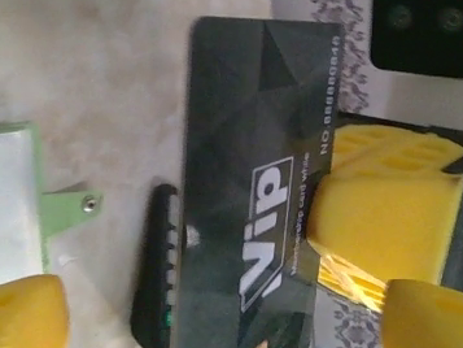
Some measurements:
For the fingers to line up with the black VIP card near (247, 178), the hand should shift 0.4 cm right.
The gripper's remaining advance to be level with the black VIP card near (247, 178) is 1.1 cm.
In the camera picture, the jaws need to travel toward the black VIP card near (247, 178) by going up.
